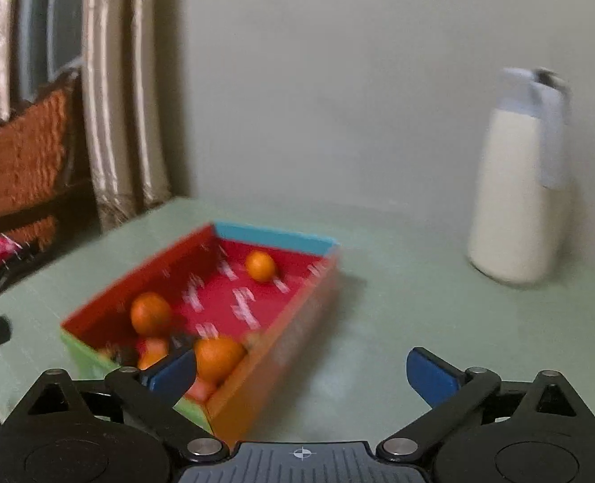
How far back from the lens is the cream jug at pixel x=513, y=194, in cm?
31.4
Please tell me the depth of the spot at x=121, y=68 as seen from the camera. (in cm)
56.9
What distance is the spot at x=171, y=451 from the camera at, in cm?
5.3
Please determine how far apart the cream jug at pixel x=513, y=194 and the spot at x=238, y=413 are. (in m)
0.346
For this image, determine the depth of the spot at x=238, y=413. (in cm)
17.9
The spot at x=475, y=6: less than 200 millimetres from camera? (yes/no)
no
